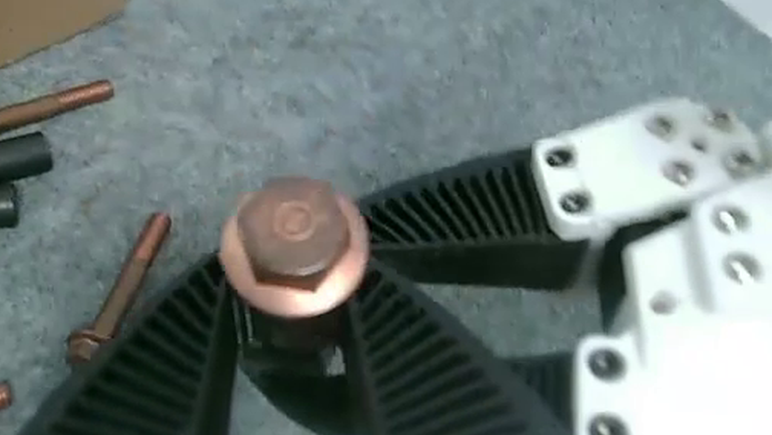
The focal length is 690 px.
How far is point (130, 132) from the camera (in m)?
0.332
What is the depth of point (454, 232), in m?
0.142
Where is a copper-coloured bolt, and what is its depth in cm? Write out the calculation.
Location: (140, 265)
Endpoints: (74, 363), (170, 220)
Span in pixels = sqrt((170 - 74)^2 + (363 - 220)^2) = 172 px
Real span: about 7.1 cm
Depth = focal length * real span / span in pixels = 690 * 7.1 / 172 = 28.5 cm
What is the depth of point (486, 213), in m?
0.142
